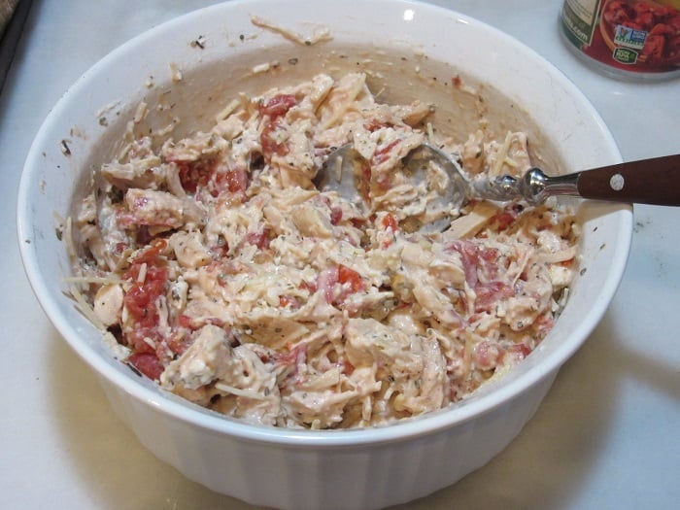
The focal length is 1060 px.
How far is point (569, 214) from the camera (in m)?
0.41
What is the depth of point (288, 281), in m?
0.40
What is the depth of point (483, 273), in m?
0.41
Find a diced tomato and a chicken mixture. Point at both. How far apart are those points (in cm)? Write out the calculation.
Diced tomato: at (145, 293), depth ≈ 39.5 cm
Chicken mixture: at (317, 263), depth ≈ 41.2 cm
Gap across the image ≈ 6.5 cm
Depth gap = 41.2 − 39.5 = 1.7 cm
Total distance = √(gap across the image² + depth gap²) = √(6.5² + 1.7²) = 6.7 cm
